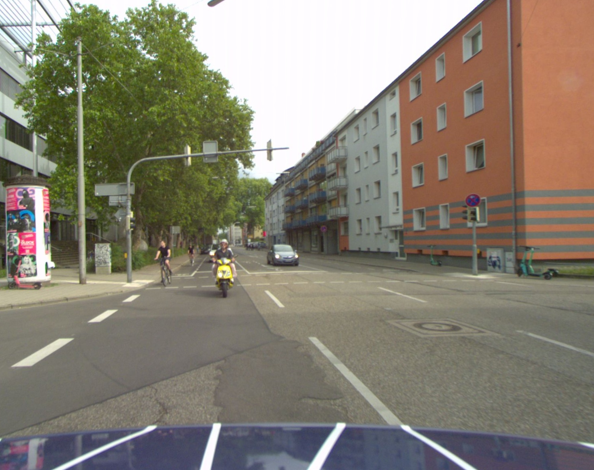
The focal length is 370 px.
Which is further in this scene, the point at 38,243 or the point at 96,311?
the point at 38,243

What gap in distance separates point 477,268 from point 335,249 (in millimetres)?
25228

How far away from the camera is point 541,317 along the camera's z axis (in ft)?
30.8

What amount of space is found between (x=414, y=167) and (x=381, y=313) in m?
18.1

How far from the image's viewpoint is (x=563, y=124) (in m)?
17.7

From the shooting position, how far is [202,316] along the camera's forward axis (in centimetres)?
806

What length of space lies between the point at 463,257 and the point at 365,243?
1230 cm

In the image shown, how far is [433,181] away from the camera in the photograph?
77.5 ft

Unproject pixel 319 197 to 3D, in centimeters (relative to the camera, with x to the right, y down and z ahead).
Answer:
(205, -423, 4342)

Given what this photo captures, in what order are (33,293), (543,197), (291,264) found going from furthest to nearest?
(291,264) → (543,197) → (33,293)

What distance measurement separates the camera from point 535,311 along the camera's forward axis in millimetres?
10281

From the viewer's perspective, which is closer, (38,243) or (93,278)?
(38,243)

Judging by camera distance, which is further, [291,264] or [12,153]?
[12,153]

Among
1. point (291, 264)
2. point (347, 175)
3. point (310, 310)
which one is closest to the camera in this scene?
point (310, 310)

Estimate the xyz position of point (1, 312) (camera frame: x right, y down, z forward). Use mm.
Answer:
(-7657, 2036, 8115)

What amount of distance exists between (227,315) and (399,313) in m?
4.13

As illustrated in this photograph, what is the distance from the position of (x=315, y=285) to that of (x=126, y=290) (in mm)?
7625

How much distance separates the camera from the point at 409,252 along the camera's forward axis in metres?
26.2

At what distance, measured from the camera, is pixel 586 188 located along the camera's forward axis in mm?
17903

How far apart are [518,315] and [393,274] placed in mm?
12008

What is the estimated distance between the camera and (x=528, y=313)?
9.92m

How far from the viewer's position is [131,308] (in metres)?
9.32

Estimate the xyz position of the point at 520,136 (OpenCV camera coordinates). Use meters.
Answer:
(8.82, -4.05, 17.62)
